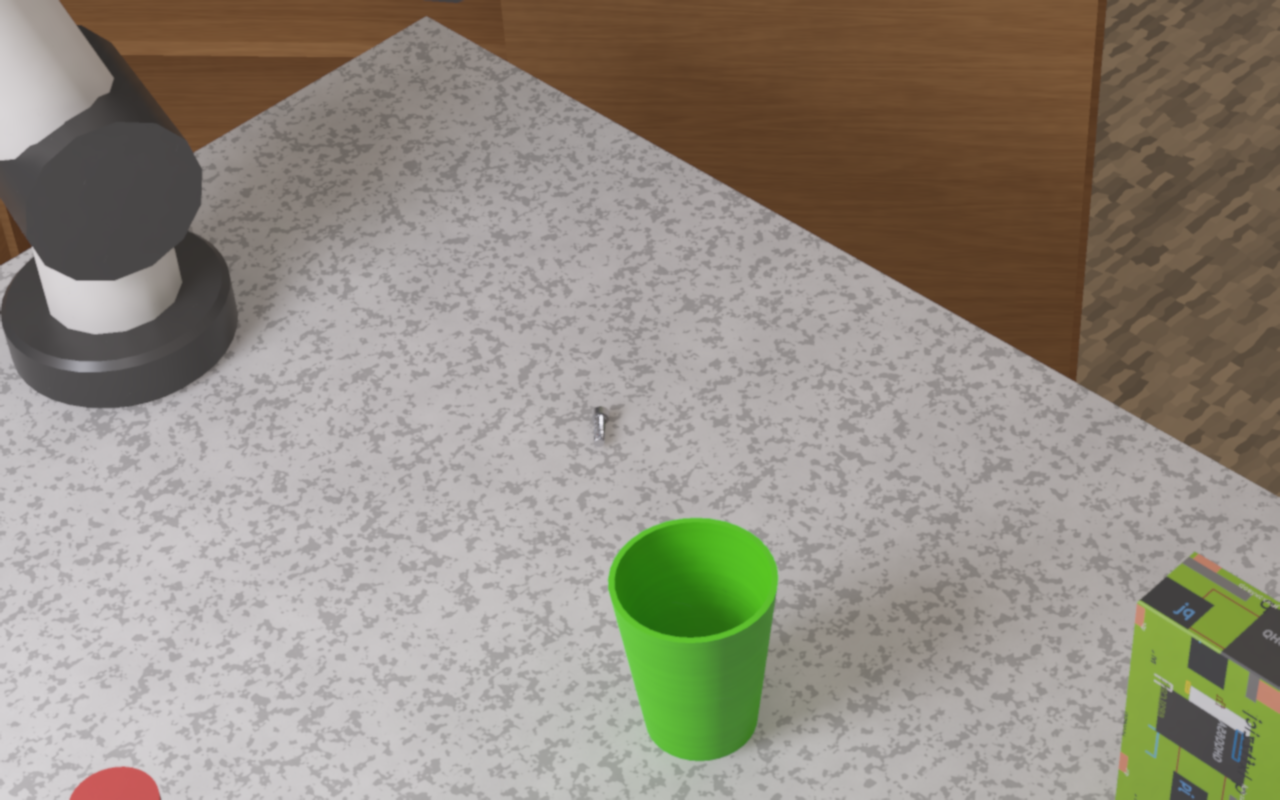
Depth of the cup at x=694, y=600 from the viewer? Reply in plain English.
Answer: I'd say 4.0ft.
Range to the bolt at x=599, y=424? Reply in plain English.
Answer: 4.5ft or so.
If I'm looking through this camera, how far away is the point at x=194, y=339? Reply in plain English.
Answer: 4.6ft, roughly.
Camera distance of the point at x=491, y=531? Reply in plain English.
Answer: I'd estimate 4.4ft.
